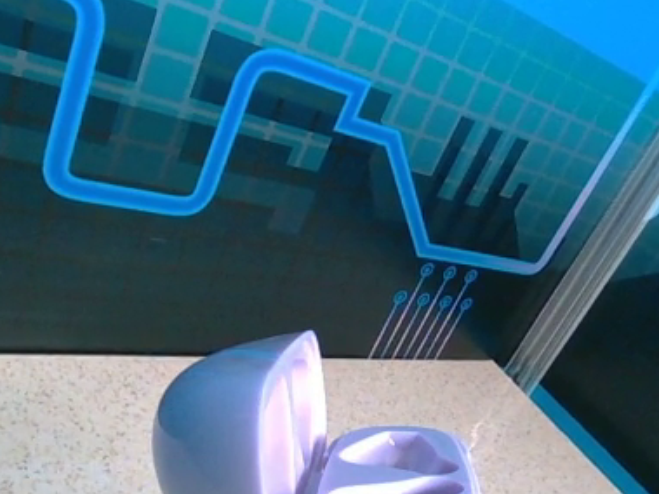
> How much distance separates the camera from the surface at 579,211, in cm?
It's about 83 cm away.
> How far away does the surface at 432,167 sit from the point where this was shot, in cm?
I'd estimate 68 cm.
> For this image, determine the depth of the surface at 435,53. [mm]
The depth is 609 mm.
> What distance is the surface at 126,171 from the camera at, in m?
Roughly 0.53 m from the viewpoint.
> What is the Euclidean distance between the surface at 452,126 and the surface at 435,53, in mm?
I'd say 80 mm.
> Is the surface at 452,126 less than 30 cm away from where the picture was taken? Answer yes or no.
No.
